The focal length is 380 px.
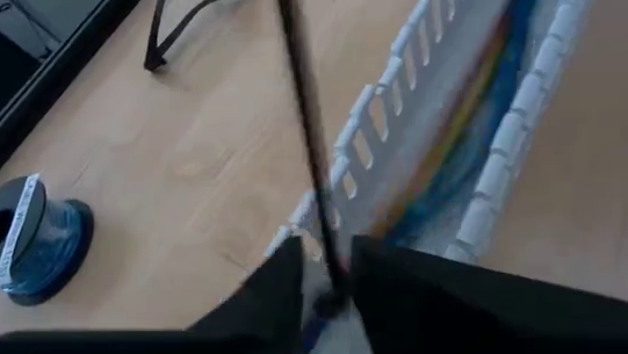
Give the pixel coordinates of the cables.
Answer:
(468, 129)

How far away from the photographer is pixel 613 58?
0.511 ft

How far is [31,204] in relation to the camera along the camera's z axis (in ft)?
0.627

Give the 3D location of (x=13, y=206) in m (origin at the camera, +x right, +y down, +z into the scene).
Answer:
(-0.166, 0.016, 0.198)

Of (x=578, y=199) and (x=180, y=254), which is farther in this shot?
(x=180, y=254)

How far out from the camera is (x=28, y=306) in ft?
0.645

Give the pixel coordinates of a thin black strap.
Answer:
(305, 129)

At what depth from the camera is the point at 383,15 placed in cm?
22.0

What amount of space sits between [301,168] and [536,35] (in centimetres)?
12.3

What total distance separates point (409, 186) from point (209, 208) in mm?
97

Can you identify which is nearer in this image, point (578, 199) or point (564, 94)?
point (578, 199)

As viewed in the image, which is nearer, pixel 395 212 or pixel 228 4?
pixel 395 212

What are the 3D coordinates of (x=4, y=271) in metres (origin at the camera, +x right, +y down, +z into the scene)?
(-0.153, 0.046, 0.175)

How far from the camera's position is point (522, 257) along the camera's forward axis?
125mm

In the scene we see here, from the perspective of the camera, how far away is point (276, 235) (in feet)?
0.542

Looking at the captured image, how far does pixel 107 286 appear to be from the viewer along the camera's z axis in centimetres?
18.3

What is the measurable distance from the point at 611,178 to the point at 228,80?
0.199 metres

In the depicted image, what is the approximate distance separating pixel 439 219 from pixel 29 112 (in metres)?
0.333

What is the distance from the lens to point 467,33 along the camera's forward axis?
7.49 inches
